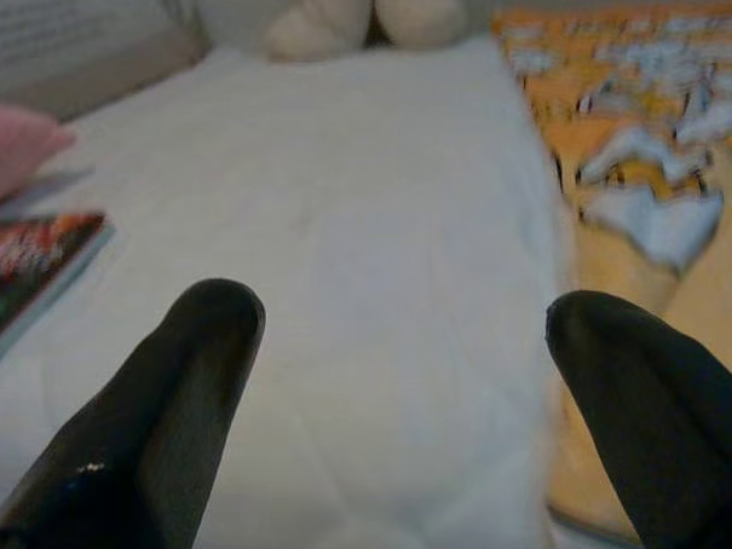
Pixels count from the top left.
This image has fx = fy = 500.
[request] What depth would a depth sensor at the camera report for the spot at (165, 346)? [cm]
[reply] 7.7 cm
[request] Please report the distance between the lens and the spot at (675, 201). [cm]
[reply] 39.2 cm
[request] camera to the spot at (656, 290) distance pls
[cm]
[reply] 31.5 cm
